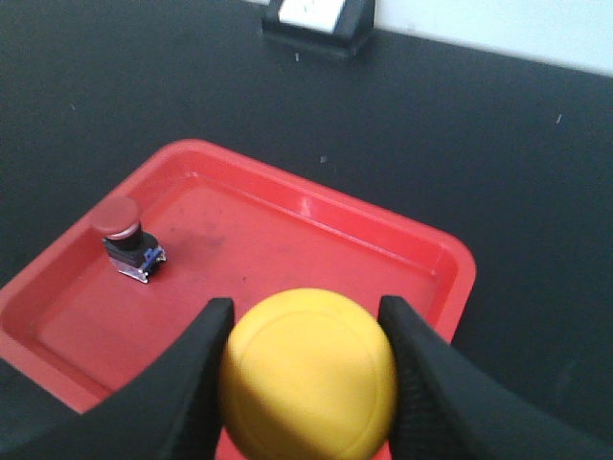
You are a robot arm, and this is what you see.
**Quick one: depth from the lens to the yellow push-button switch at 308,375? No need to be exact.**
97 millimeters

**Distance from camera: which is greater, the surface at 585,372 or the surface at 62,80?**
The surface at 62,80

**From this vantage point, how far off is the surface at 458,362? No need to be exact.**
87 millimeters

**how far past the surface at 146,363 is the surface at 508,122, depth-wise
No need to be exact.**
196 millimeters

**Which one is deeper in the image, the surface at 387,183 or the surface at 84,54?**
The surface at 84,54

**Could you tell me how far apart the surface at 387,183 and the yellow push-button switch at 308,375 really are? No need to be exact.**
419 millimeters

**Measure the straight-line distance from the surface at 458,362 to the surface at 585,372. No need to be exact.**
347 millimeters

